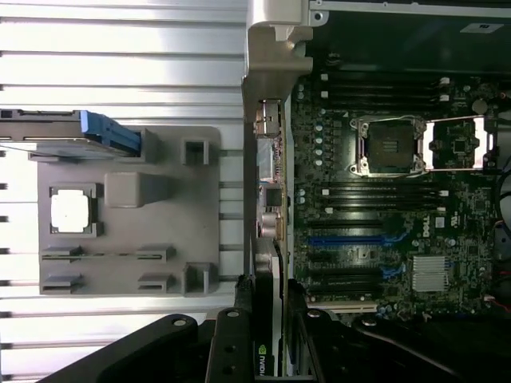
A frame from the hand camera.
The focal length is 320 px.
Suppose you stand behind the camera facing the same way. Which shoulder, left or right, is the CPU socket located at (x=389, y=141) farther from? -> left
Is the part of the motherboard located at (x=394, y=223) lost if only the right half of the frame is kept? -> no
